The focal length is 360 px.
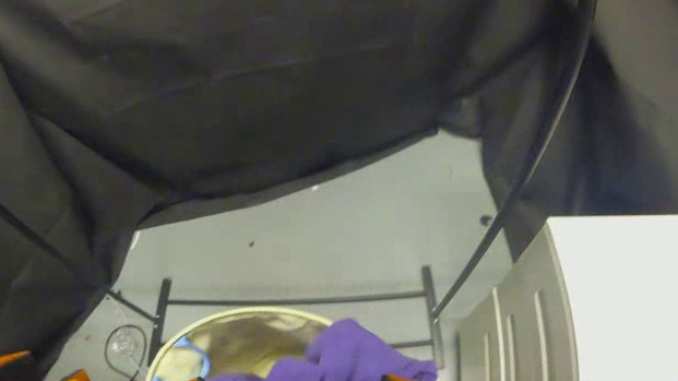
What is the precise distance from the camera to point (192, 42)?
2.684ft

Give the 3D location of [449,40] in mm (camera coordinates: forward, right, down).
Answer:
(1019, 371, -557)

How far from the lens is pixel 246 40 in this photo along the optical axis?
2.846 feet

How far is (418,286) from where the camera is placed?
104.5 centimetres

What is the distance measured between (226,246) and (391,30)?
1039mm

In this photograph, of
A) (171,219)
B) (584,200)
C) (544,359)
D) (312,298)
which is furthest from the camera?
(171,219)

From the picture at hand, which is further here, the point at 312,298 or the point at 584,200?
the point at 312,298

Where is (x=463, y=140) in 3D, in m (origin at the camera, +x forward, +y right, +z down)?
(1.437, 0.538, -0.252)

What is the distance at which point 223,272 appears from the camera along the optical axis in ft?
3.92

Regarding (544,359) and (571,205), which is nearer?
(544,359)

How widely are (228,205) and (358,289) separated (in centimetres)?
67.3

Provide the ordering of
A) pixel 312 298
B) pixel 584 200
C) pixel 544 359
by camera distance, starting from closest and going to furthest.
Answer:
1. pixel 544 359
2. pixel 584 200
3. pixel 312 298

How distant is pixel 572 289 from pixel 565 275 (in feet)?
0.08

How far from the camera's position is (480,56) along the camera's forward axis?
1084 mm

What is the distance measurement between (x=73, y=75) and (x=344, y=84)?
2.735 ft

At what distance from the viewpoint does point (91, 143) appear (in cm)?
95.4

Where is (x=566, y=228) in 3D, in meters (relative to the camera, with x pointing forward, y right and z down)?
(0.428, 0.330, 0.051)

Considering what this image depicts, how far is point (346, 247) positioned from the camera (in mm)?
1185

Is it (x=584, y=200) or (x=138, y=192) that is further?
(x=138, y=192)

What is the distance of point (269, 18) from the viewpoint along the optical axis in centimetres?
82.8

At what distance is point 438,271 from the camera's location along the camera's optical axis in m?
1.07

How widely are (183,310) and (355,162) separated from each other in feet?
3.03

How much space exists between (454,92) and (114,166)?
4.191ft
